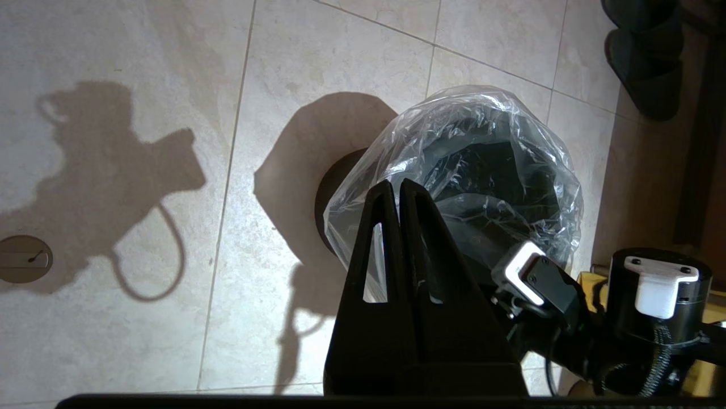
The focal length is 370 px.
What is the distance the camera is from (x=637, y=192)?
2.981ft

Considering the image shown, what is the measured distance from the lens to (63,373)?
1.557ft

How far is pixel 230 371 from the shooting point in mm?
559

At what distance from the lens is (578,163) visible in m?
0.82

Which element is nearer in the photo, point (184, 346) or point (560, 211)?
point (560, 211)

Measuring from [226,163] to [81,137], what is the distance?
6.83 inches

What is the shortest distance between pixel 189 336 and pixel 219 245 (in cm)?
13.7

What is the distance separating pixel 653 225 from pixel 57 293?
1.24 meters

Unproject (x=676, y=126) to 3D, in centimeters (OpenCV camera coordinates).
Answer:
(81.9, -21.4, 94.6)

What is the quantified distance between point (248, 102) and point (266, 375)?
0.42 meters

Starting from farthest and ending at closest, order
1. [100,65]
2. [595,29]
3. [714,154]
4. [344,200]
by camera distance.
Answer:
[714,154], [595,29], [100,65], [344,200]

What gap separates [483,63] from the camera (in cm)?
69.8

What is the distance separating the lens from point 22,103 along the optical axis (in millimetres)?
434

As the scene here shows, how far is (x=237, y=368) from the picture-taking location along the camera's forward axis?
0.56m

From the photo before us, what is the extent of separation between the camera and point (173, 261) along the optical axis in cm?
51.6

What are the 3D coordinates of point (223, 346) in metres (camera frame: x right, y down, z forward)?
(-0.208, 0.205, 0.552)

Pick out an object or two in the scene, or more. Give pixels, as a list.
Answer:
- bin (337,197)

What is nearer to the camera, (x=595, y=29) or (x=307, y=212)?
(x=307, y=212)
